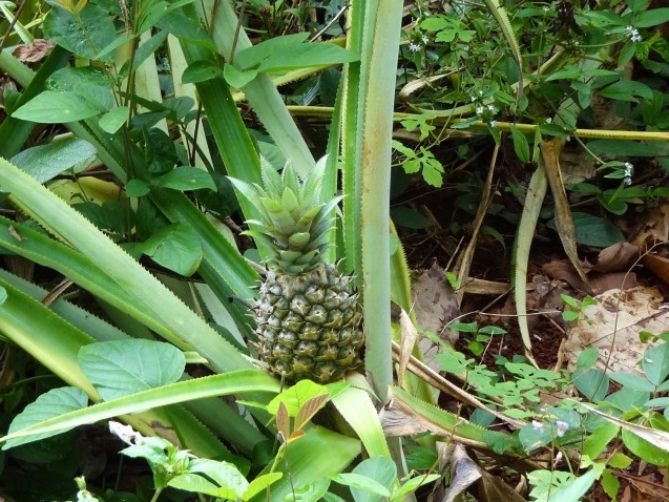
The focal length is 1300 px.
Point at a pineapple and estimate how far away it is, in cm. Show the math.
Location: (302, 283)
Edges: (283, 172), (319, 381)
Size in the image = √((319 − 283)² + (381 − 172)²) = 212 px
Physical size ≈ 22.9 cm
Depth = focal length × physical size ÷ size in the image = 1300 × 22.9 ÷ 212 = 140.4 cm
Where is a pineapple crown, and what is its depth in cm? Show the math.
Location: (290, 217)
Edges: (266, 163), (311, 270)
Size in the image = √((311 − 266)² + (270 − 163)²) = 116 px
Physical size ≈ 12.3 cm
Depth = focal length × physical size ÷ size in the image = 1300 × 12.3 ÷ 116 = 137.8 cm
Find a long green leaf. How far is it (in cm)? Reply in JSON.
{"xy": [149, 402], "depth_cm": 129.5}
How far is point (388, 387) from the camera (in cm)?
145.7
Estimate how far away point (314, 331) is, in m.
1.399
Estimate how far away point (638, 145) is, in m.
2.031
